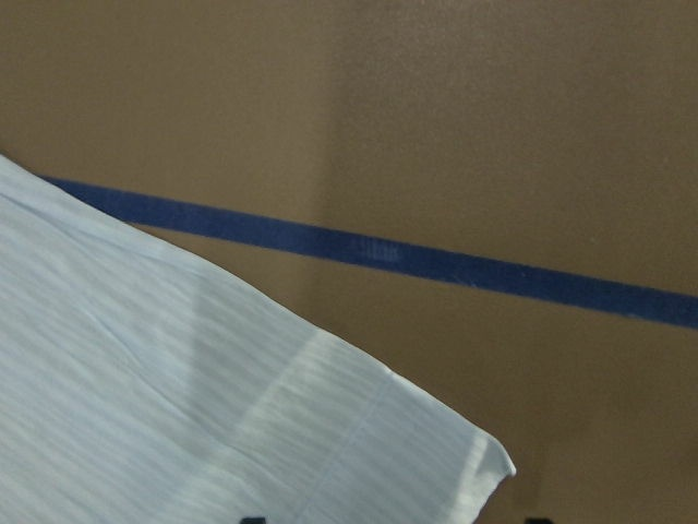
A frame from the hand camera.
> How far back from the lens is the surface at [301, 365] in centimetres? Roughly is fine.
16 cm
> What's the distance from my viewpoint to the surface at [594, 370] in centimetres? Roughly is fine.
16 cm
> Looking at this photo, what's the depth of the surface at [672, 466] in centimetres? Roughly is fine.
16 cm
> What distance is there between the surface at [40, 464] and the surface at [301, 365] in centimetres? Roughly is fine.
10 cm
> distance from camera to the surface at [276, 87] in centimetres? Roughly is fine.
17 cm
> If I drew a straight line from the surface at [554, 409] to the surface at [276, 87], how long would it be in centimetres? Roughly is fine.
14 cm
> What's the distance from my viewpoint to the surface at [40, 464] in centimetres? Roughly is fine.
17 cm
